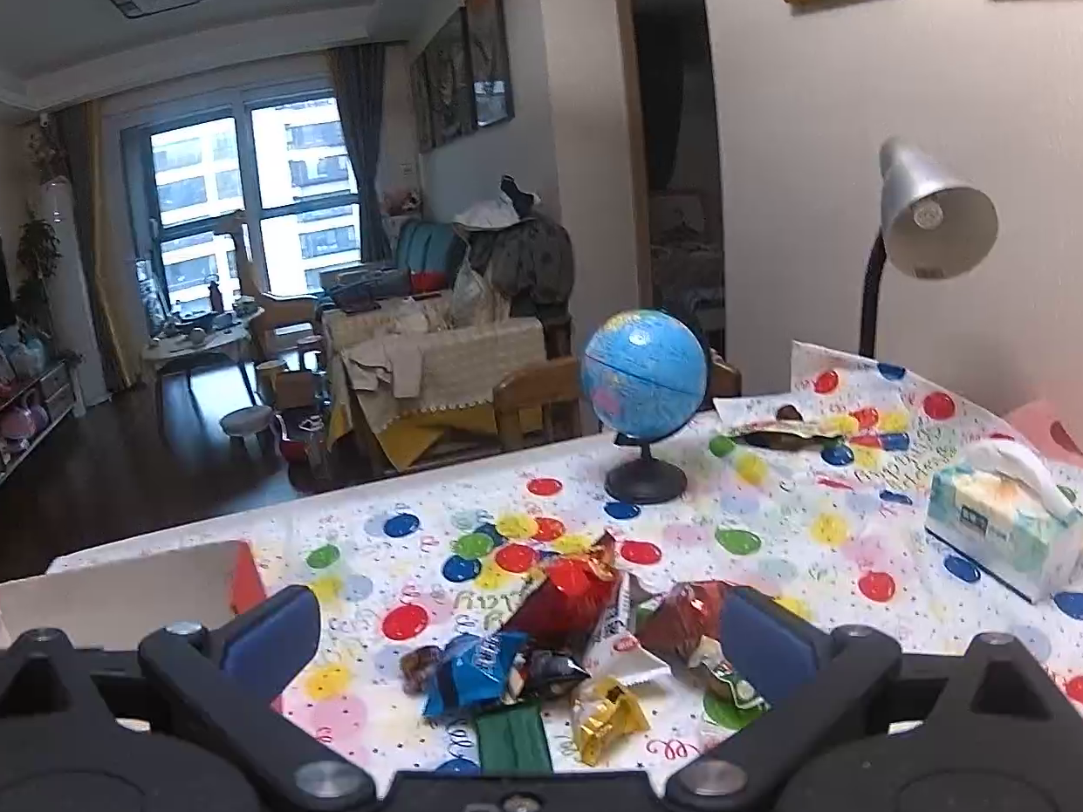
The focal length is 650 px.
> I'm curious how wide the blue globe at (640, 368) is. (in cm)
About 13.4cm
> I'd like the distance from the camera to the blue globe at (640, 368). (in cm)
About 64.5cm
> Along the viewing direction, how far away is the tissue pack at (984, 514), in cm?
About 49.3cm
